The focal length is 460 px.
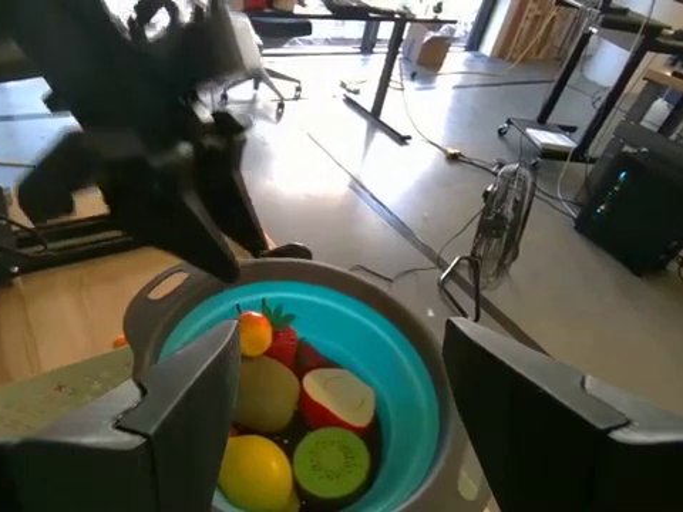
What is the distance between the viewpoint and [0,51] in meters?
0.748

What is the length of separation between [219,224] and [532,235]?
2556 millimetres

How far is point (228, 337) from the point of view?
0.301 feet

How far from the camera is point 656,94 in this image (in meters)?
2.650

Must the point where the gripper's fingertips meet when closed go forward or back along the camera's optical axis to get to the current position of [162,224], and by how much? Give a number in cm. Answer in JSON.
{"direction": "forward", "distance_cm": 12.8}

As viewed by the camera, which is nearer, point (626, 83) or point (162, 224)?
point (162, 224)

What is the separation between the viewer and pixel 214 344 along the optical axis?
8.7 cm

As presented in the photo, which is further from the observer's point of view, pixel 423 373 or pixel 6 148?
pixel 6 148

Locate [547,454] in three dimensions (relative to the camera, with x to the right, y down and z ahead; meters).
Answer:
(0.031, 0.030, 0.071)

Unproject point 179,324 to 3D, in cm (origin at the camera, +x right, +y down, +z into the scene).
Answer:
(-10.7, 4.5, 29.6)

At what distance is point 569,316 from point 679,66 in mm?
1580

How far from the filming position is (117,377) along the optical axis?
12.88 inches

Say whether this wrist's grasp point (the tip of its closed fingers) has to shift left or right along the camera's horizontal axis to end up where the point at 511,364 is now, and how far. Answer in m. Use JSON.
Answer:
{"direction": "right", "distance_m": 0.027}

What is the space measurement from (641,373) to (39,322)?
7.068 ft

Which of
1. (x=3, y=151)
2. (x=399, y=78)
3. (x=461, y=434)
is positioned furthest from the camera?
(x=399, y=78)

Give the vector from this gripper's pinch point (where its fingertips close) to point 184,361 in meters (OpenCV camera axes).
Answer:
(-0.030, 0.000, -0.031)

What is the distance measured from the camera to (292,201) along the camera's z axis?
238.9cm

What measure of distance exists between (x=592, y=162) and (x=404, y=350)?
3457 millimetres

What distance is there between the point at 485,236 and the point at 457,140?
1717mm

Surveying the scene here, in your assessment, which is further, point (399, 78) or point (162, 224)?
point (399, 78)

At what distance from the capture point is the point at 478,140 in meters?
3.473

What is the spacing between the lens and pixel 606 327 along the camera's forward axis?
2.119m

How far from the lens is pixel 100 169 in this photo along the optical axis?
18.5 centimetres

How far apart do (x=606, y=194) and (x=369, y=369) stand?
2701 millimetres

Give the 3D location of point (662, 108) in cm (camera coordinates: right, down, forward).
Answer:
(189.4, -87.4, 285.4)

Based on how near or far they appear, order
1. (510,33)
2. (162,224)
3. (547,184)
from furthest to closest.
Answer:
(510,33) > (547,184) > (162,224)

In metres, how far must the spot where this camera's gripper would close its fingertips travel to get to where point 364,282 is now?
0.245
